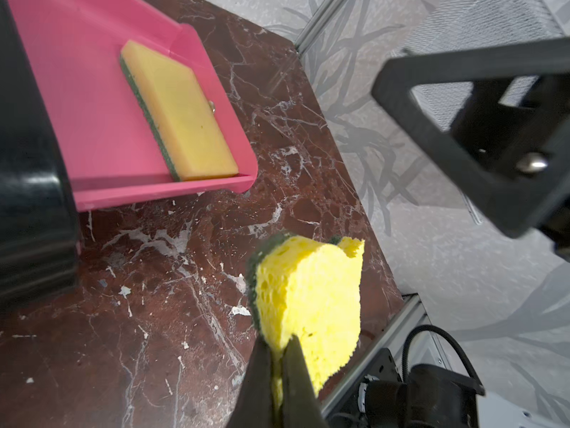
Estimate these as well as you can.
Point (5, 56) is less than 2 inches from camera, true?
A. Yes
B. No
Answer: B
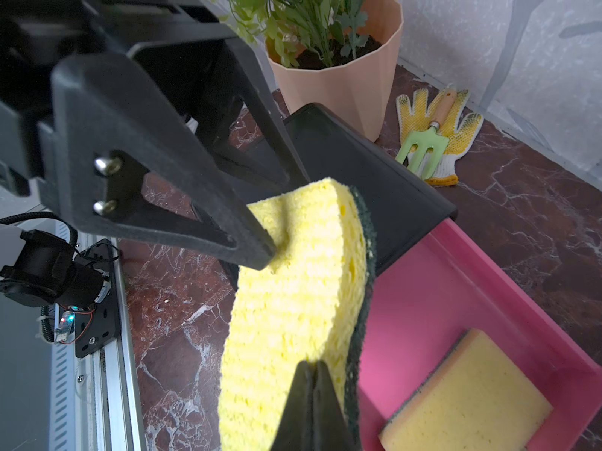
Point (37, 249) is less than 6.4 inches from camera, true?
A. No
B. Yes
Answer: A
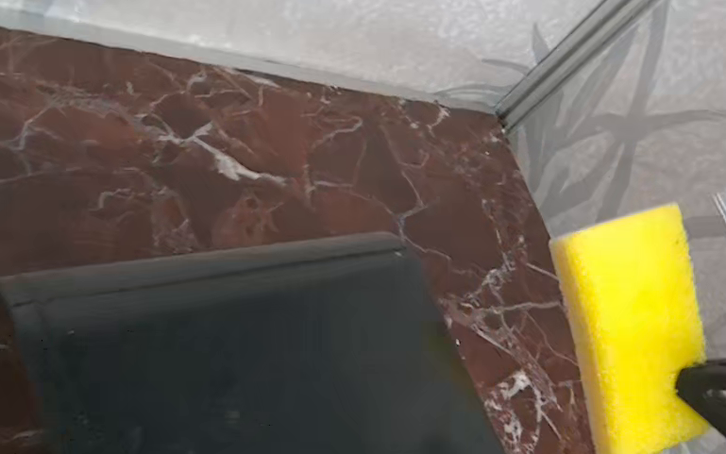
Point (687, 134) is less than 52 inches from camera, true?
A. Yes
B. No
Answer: A
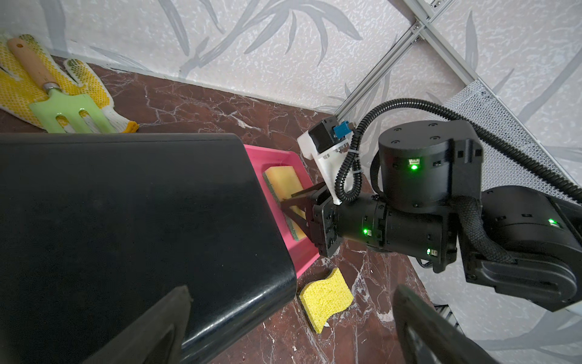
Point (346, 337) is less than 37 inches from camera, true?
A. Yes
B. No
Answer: A
